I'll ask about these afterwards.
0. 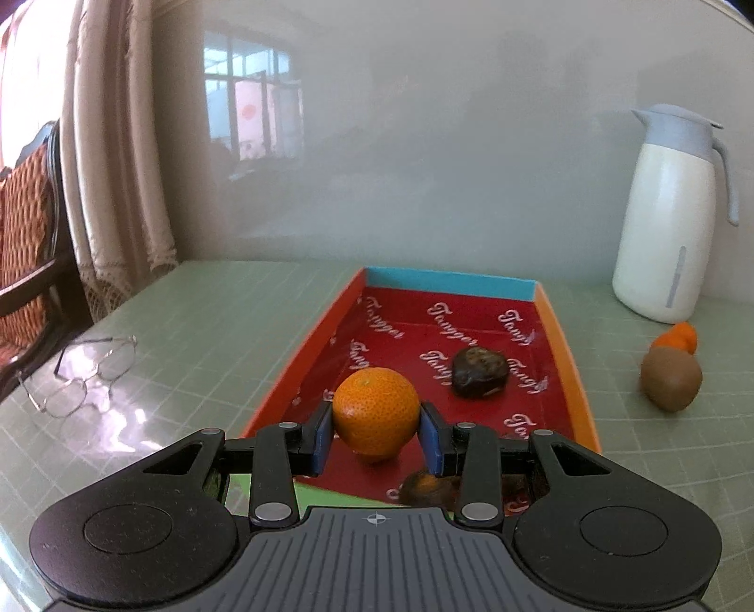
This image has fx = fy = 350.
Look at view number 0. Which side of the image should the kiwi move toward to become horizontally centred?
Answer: Left.
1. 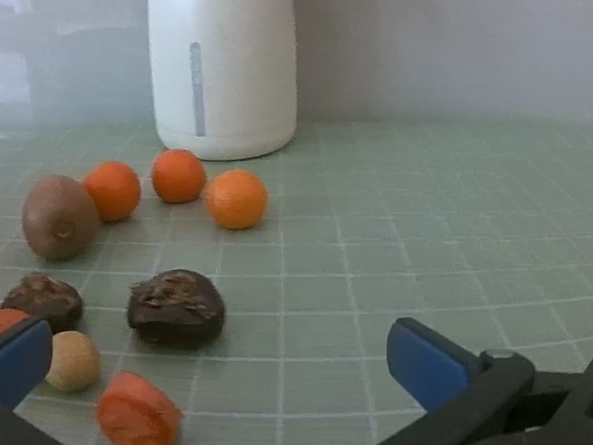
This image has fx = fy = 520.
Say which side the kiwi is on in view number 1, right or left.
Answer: Left.
